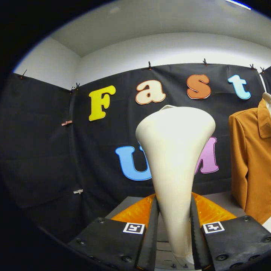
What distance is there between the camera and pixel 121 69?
1053 mm

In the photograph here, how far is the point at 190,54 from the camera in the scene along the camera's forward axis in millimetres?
899

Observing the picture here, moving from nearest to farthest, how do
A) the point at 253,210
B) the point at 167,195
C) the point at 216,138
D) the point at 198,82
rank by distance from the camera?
the point at 167,195 → the point at 253,210 → the point at 216,138 → the point at 198,82

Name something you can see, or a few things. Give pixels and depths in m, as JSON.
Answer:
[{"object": "cream-white garment steamer", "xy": [173, 158], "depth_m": 0.112}]

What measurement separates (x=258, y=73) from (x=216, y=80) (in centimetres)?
68.6

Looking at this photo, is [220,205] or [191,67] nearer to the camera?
[220,205]

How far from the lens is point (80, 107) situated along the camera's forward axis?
1108 millimetres

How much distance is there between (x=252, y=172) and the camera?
246mm

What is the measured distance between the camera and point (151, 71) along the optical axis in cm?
95.7

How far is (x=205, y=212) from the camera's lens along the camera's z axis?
72 millimetres

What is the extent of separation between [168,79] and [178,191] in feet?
3.39

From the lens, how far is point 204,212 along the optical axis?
0.07 meters

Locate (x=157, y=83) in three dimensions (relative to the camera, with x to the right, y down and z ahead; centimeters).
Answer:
(15.3, -49.3, 93.2)

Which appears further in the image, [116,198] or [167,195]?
[116,198]

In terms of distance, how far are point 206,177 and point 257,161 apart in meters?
0.60

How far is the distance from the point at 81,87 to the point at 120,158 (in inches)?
37.17

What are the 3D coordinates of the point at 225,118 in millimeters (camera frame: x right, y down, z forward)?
(690, -172, 768)

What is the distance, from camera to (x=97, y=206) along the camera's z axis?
1.04 meters
